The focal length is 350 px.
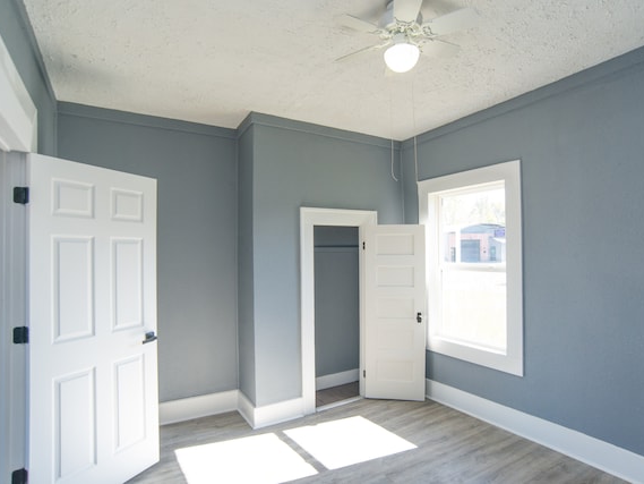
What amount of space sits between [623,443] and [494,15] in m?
2.92

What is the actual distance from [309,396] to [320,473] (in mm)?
993

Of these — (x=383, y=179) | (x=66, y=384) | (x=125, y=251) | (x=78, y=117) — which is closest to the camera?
(x=66, y=384)

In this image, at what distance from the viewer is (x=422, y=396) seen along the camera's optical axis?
3.74m

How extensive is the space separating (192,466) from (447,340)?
103 inches

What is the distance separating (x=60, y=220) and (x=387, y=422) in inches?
122

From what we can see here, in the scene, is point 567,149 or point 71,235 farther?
point 567,149

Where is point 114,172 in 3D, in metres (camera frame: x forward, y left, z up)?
(2.39, 1.44, 0.48)

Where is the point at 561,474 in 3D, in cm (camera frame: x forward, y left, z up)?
(248, -168, -163)

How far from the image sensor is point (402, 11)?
5.78ft

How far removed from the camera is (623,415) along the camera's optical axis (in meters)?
2.44

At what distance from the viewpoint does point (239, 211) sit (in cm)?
366

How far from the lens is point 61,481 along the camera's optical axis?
2024 millimetres

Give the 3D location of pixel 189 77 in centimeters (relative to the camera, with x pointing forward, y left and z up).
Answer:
(262, 101, 125)

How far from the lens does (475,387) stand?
3.39 metres

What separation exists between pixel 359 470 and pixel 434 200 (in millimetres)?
2742

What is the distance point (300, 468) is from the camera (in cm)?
257

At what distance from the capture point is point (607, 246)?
2539 mm

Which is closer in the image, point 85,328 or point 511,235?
point 85,328

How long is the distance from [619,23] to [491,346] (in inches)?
103

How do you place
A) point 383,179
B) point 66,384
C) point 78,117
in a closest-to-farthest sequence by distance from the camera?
point 66,384, point 78,117, point 383,179

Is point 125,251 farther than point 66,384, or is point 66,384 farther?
point 125,251

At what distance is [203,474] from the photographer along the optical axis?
8.22 ft
